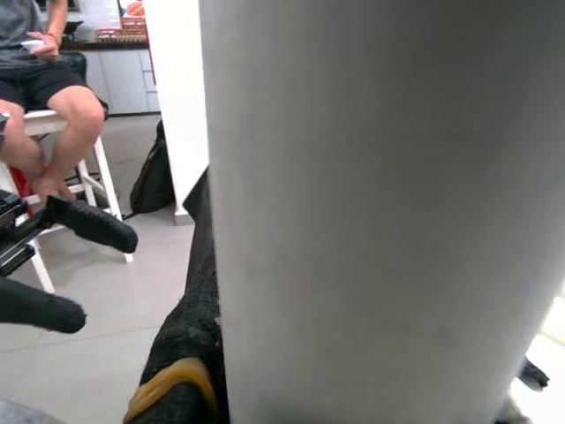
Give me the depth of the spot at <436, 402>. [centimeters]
About 6.3 centimeters.
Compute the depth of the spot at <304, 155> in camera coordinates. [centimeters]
About 5.1 centimeters.
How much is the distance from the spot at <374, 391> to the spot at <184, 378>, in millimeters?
About 33 millimeters, straight-line.
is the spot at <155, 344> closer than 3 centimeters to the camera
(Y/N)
N
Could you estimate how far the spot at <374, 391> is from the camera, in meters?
Roughly 0.062 meters.
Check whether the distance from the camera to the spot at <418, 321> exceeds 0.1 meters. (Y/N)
N
